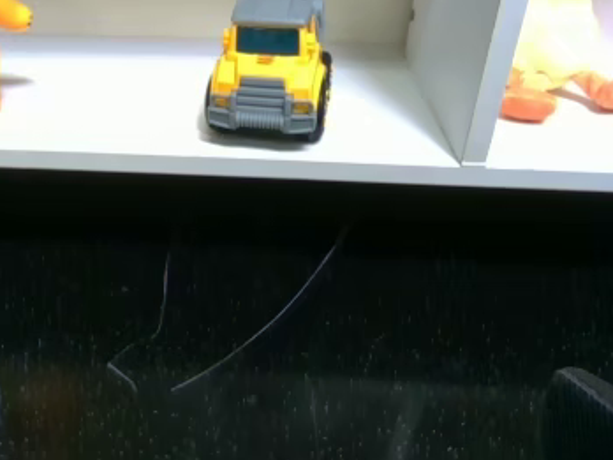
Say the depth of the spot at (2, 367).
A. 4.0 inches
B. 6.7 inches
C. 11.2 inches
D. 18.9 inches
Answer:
C
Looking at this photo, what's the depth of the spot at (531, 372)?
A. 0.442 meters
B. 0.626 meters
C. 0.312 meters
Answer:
C
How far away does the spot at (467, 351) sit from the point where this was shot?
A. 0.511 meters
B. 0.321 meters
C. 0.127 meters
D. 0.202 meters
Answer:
B
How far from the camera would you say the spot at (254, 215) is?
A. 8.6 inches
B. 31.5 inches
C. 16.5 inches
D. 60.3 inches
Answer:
C
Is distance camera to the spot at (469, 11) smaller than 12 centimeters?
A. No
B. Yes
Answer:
A
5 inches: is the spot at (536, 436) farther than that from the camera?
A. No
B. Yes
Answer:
B
